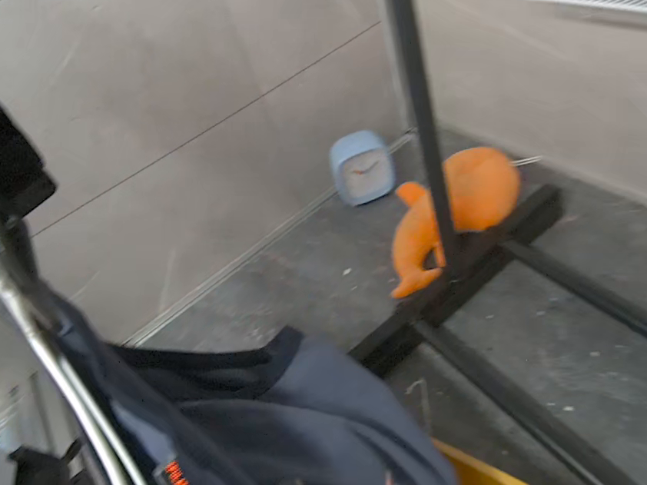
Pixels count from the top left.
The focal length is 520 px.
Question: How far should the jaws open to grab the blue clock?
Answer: Roughly 9.3 centimetres.

